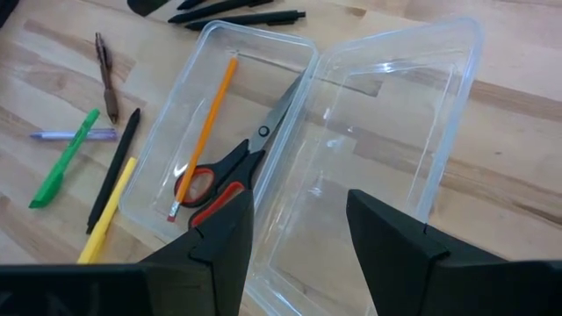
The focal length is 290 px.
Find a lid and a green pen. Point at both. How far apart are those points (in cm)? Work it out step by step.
Lid: at (371, 137), depth: about 25.5 cm
Green pen: at (49, 188), depth: about 32.2 cm
Offset across the image: about 34.8 cm
Depth offset = 32.2 - 25.5 = 6.7 cm
Straight-line distance = sqrt(offset across the image^2 + depth offset^2) = sqrt(34.8^2 + 6.7^2) = 35.4 cm
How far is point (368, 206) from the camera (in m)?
0.088
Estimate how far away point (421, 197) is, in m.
0.233
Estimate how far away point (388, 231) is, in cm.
7.5
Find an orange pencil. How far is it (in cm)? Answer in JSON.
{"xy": [184, 185], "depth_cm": 26.7}
